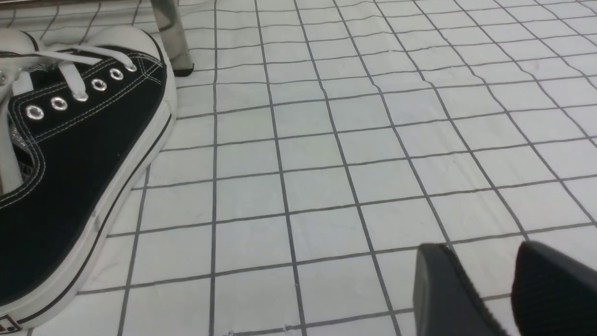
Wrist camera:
- I'd like the distance from the camera to the spot at (472, 173).
A. 33 centimetres B. 18 centimetres C. 61 centimetres D. 110 centimetres
- A
- What's the z-distance of the spot at (240, 283) from the camera?
A. 27 centimetres B. 43 centimetres
- A
- I'd like the distance from the camera to the spot at (113, 148).
A. 133 centimetres B. 31 centimetres C. 275 centimetres D. 64 centimetres
- B
- How far into the scene is the spot at (58, 291), counting from the camera?
A. 25 centimetres B. 12 centimetres C. 6 centimetres
- A
- Estimate depth: the spot at (176, 191).
A. 33 centimetres B. 19 centimetres
- A
- Give me the range from the camera to the spot at (138, 140).
A. 73 centimetres B. 15 centimetres C. 7 centimetres D. 33 centimetres
- D
